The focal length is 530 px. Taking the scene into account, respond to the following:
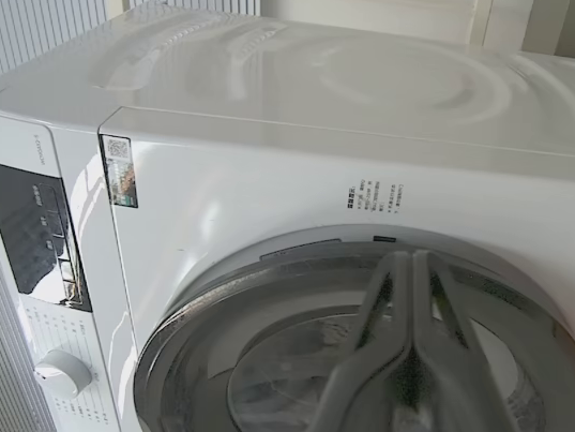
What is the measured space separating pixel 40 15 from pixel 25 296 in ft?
2.988

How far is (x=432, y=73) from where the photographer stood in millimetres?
595

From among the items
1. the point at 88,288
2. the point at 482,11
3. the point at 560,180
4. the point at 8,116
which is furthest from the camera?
the point at 482,11

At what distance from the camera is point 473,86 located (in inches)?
22.18

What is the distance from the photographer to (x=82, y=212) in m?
0.508

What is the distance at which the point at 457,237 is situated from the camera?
17.62 inches

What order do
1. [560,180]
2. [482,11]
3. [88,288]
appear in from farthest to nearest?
[482,11] > [88,288] > [560,180]

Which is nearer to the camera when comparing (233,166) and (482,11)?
(233,166)

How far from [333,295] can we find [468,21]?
2.930 ft

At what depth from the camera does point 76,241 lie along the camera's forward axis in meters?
0.532

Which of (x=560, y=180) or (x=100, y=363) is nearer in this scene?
(x=560, y=180)

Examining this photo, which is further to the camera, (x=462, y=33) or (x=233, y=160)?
(x=462, y=33)

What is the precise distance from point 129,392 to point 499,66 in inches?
23.05

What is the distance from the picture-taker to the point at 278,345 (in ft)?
1.794

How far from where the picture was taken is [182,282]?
1.719 ft

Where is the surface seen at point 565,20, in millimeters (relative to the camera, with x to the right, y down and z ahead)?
(554, -394, 952)

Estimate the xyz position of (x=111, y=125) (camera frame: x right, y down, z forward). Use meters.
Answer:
(-0.142, -0.075, 0.457)

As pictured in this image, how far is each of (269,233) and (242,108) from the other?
117 mm

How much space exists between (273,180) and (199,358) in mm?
202

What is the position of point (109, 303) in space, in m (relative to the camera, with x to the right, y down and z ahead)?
(-0.172, 0.085, 0.563)

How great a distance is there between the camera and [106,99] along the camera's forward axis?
1.652ft

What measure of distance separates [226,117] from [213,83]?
0.277 feet

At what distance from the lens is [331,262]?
0.435m
